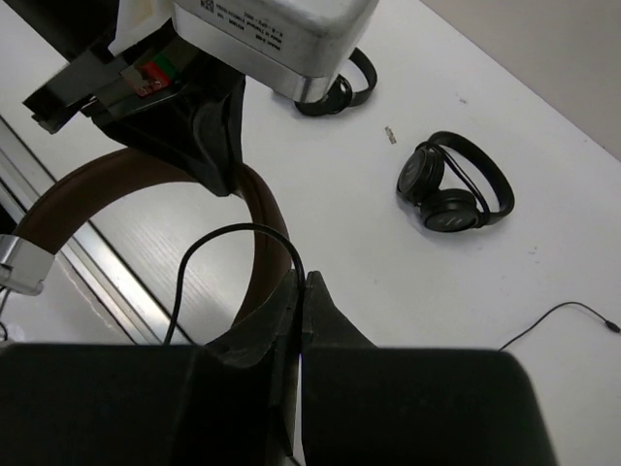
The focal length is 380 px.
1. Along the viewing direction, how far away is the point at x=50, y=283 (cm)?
37.7 centimeters
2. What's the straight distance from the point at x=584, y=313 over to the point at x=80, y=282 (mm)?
610 millimeters
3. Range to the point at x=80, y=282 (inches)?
15.1 inches
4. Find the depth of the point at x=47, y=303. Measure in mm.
368 millimeters
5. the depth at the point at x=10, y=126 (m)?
0.446 meters
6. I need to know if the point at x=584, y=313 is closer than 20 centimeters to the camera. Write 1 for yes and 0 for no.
0
